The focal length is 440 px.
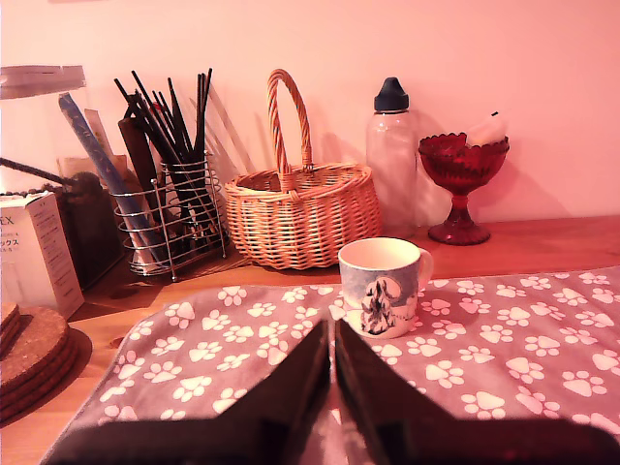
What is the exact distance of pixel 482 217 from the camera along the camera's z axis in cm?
71.4

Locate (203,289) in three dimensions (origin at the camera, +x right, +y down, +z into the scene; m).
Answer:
(-0.144, 0.070, 0.577)

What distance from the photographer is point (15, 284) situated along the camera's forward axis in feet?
1.625

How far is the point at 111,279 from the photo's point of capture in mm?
641

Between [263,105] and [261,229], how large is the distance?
0.719 feet

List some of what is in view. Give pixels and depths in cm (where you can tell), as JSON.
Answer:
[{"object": "wire pencil holder", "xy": [167, 218]}, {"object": "dark red goblet", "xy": [462, 185], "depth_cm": 60.5}, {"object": "paw-print cloth", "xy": [504, 339], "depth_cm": 41.7}, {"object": "box", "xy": [38, 254], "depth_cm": 48.5}, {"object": "wicker basket", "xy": [298, 212], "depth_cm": 55.1}, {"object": "plastic bottle", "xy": [392, 156], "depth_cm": 64.2}]

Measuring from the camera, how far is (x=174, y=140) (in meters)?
0.619

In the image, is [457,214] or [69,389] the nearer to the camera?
[69,389]

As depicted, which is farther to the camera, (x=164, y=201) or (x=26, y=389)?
(x=164, y=201)

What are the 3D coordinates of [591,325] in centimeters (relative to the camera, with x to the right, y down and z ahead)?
(26.6, 8.6, 42.0)

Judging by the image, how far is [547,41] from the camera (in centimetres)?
61.3

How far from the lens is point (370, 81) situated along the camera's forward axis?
2.153 ft

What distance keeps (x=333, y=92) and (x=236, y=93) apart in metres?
0.149

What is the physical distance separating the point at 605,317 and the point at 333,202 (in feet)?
1.023

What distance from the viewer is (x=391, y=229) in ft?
2.245

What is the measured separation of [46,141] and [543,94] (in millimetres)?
678

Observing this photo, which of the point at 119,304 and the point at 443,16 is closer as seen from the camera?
the point at 119,304

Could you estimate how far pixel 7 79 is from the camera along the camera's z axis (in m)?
0.446
